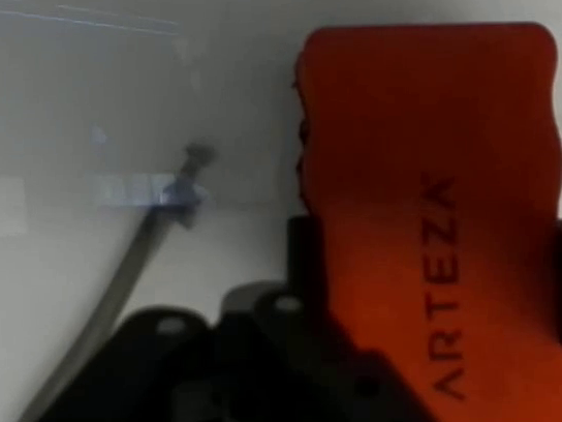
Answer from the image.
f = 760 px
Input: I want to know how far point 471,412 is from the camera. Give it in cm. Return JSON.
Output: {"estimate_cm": 15.5}
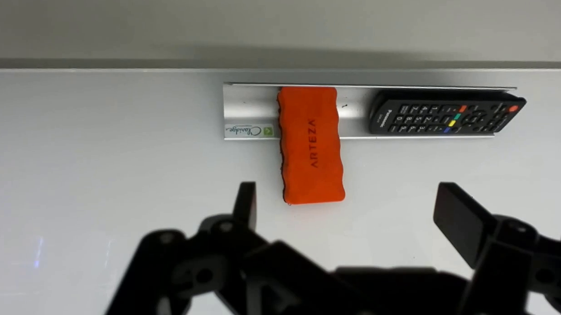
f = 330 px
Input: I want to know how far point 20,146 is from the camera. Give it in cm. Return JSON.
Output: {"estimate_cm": 33.0}
